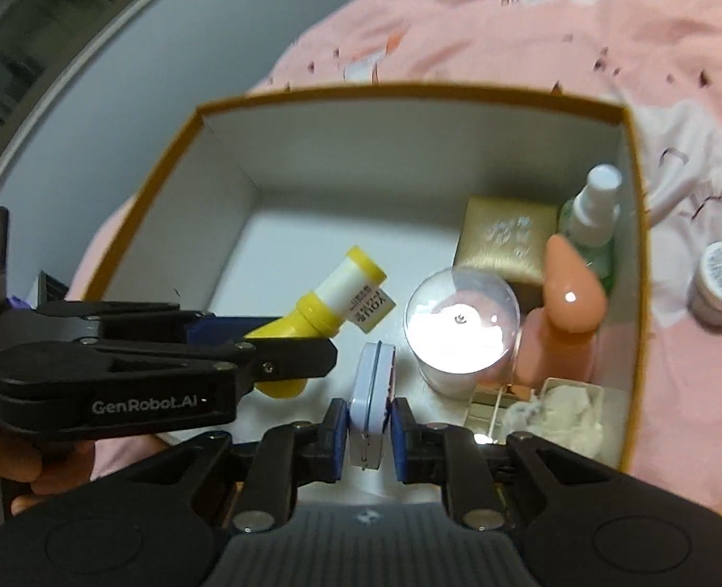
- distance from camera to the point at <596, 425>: 12.5 centimetres
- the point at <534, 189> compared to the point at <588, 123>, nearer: the point at <588, 123>
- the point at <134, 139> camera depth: 108.8 centimetres
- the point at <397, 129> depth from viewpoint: 23.1 centimetres
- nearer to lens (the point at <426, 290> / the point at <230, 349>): the point at <230, 349>
